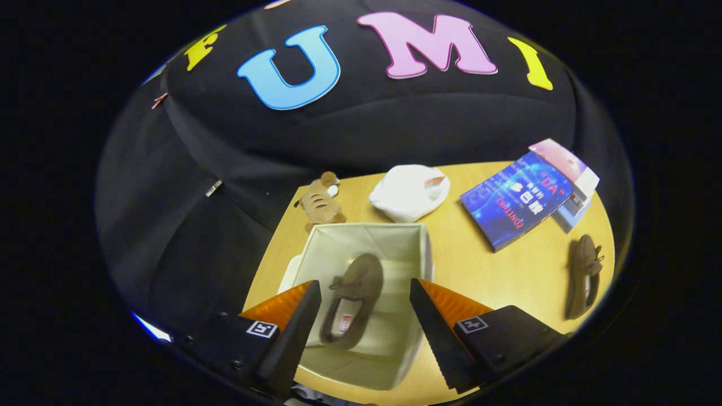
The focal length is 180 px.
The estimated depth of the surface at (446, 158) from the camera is 60 cm.
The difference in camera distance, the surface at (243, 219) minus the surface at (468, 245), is 45 cm.
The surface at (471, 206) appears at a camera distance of 38 cm.
